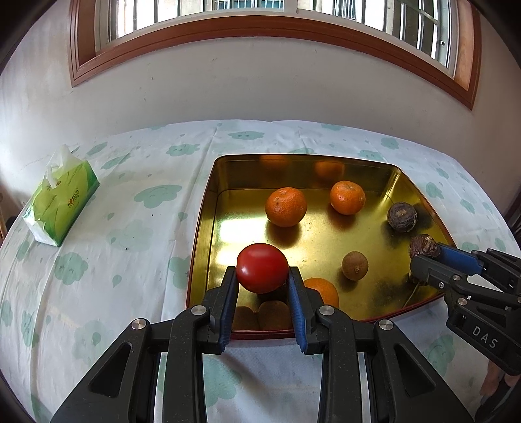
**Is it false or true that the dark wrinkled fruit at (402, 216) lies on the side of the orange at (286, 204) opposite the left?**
True.

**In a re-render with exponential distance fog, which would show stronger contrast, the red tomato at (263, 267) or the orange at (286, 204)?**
The red tomato.

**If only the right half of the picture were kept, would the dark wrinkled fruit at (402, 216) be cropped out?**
No.

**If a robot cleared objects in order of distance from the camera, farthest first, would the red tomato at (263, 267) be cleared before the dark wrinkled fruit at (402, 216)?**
No.

